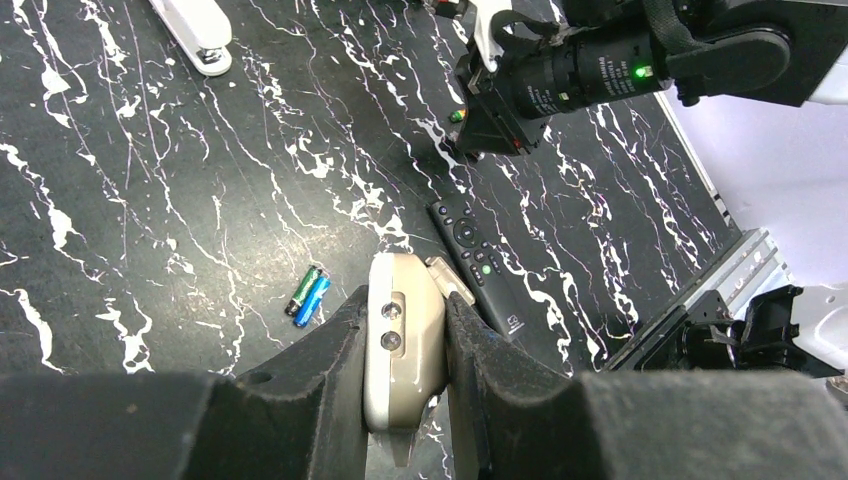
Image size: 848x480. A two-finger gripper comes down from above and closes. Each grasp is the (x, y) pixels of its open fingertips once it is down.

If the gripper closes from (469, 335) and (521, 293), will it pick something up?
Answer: No

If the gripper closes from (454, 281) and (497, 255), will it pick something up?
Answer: Yes

